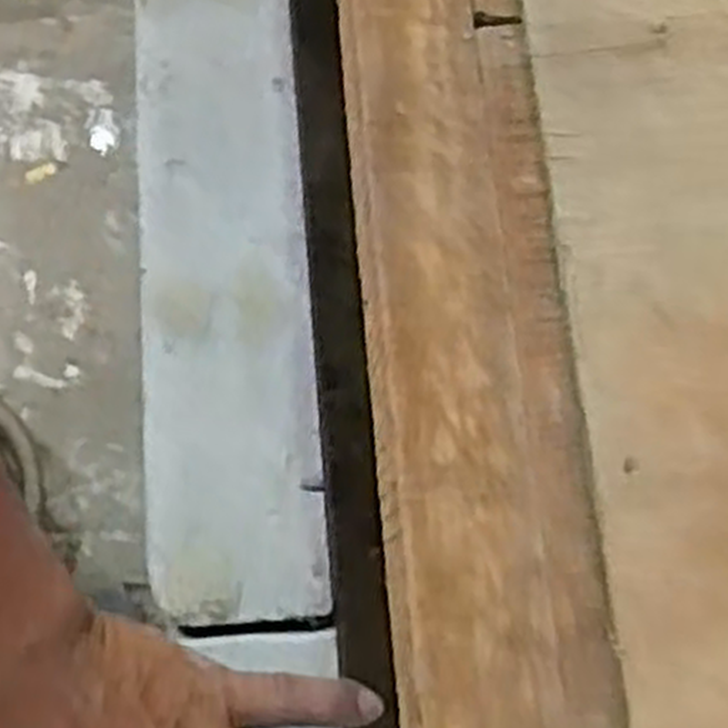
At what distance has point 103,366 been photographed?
125.9 cm

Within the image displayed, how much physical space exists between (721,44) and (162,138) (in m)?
0.240

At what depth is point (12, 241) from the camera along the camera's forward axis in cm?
127.3

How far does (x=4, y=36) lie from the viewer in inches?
51.48

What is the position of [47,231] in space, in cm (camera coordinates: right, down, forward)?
(-36.9, -15.5, 128.1)

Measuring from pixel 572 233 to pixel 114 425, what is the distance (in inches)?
36.73

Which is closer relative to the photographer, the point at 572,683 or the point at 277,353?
the point at 572,683

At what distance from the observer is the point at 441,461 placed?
0.375 m

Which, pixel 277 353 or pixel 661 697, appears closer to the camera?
pixel 661 697

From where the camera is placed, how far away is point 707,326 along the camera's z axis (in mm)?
381

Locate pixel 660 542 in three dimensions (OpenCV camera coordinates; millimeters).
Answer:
(92, 54, 371)

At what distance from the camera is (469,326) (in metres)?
0.381

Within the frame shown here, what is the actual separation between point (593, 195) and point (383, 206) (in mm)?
73

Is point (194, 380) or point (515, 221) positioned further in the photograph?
point (194, 380)

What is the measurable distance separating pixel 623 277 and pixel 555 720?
0.140 m

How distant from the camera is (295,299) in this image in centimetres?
49.0

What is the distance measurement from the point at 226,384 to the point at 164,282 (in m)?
0.053

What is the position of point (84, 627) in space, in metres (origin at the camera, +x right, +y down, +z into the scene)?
(-0.102, 0.094, 0.424)

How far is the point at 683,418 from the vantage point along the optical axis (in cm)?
37.7

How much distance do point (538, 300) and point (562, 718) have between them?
129 mm

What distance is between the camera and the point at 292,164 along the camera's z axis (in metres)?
0.494
